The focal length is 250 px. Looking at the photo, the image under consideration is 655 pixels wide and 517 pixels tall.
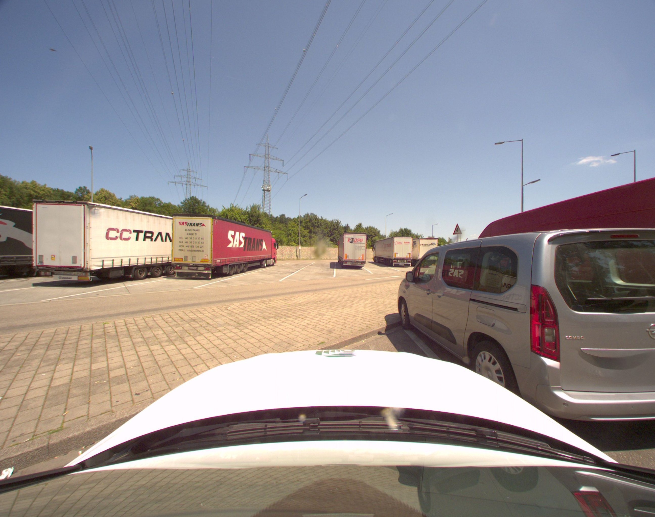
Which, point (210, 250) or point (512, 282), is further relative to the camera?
point (210, 250)

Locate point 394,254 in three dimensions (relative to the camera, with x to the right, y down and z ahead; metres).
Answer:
(8.19, -0.28, 32.03)

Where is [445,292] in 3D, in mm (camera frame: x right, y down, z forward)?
(1558, 487, 3356)

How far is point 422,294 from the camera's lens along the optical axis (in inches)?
165

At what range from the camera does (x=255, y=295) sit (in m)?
9.56

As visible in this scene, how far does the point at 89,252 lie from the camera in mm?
11553

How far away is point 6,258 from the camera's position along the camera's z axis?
13467 mm

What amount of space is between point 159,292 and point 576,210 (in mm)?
13823

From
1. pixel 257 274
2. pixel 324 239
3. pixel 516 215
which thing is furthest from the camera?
pixel 324 239

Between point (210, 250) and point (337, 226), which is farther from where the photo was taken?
point (337, 226)

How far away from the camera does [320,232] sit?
189 feet

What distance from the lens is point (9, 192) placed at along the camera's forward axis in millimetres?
71792

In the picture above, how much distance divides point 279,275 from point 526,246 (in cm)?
1819

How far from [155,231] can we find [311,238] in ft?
135

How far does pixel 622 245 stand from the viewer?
6.91ft

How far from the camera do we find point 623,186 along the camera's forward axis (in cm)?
345

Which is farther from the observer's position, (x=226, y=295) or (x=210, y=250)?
(x=210, y=250)

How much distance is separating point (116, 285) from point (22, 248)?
6986mm

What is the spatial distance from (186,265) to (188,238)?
5.26 ft

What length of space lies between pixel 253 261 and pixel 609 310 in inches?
959

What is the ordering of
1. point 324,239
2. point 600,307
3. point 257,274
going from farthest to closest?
point 324,239 > point 257,274 > point 600,307

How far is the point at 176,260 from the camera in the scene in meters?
15.2

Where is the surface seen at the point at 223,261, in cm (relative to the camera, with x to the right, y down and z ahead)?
(-739, 29, 1658)
